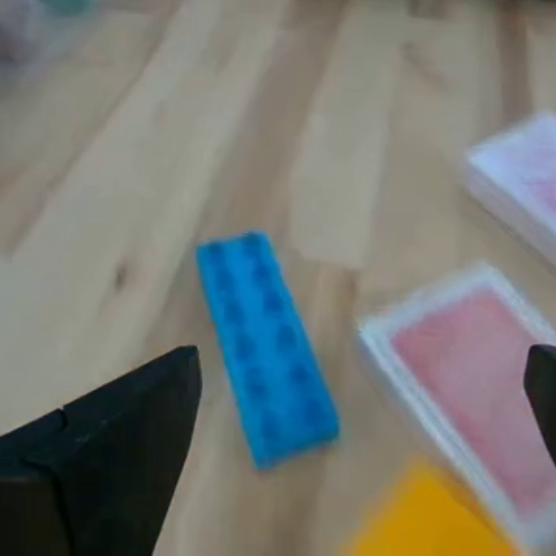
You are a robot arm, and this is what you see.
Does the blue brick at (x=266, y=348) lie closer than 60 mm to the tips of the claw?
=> no
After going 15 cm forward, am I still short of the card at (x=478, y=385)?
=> no
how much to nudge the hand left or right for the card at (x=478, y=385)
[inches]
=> Something like 2 in right.
